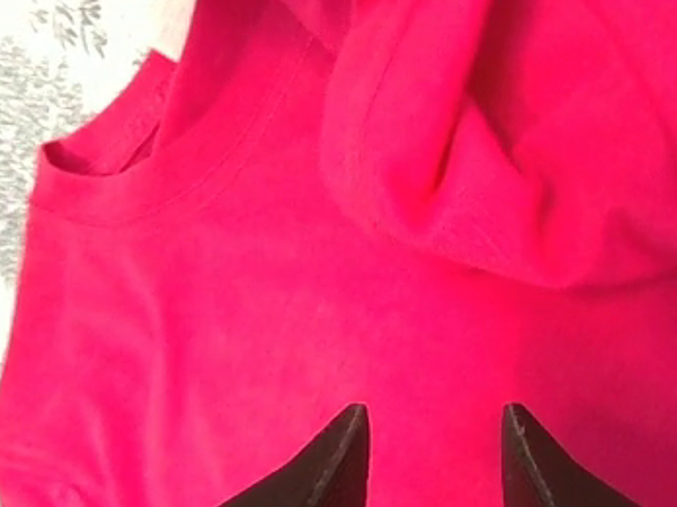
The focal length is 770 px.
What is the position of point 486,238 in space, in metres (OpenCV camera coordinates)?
(0.031, -0.003, 0.158)

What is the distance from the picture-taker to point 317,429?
0.220 metres

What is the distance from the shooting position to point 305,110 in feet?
0.756

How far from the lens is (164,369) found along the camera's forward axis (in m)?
0.267

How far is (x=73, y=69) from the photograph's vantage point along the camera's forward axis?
33.0 centimetres

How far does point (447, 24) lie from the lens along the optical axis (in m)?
0.164

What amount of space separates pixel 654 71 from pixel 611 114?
12 mm

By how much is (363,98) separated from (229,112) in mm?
91

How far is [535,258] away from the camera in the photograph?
158mm

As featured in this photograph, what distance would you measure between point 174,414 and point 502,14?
16.7 centimetres

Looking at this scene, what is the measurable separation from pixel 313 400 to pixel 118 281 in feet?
0.337

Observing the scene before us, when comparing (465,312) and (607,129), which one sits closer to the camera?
(607,129)

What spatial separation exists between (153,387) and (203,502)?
4.6 cm

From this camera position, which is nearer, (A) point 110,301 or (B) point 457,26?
(B) point 457,26

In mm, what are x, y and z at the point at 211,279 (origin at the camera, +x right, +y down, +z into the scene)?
(-40, 9, 254)

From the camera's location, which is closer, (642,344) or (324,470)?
(324,470)

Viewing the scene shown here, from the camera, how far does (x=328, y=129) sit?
17.9 centimetres

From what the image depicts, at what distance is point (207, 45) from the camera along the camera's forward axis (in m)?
0.252

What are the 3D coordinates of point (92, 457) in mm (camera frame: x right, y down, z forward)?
(-89, 75, 287)

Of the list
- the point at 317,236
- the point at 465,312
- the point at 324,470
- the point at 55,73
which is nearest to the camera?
the point at 324,470

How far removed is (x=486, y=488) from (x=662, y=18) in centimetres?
11.4

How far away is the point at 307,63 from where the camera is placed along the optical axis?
23.1cm

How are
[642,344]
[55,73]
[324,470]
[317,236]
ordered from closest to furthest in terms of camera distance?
[324,470] < [642,344] < [317,236] < [55,73]
